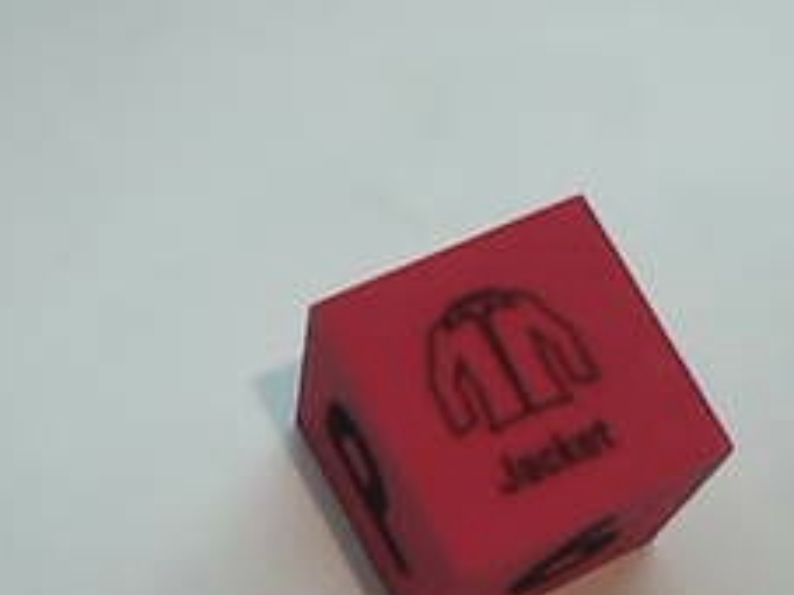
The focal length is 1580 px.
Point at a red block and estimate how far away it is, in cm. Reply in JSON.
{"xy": [508, 425], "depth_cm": 24.8}
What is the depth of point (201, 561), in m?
0.285
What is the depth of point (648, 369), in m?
0.256
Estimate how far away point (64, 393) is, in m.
0.291
